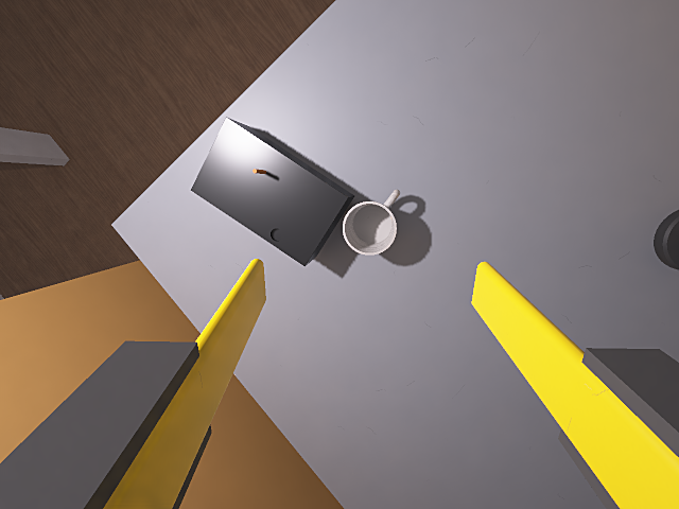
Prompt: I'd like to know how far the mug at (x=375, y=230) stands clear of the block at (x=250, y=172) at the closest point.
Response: 0.009 metres

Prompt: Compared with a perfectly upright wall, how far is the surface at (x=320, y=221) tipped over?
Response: 90°

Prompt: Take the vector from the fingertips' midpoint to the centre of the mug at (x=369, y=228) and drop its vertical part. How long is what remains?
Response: 0.036 metres

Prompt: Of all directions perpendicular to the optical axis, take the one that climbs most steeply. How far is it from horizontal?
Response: 15°

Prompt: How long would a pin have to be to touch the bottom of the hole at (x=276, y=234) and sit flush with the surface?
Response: 0.005 metres

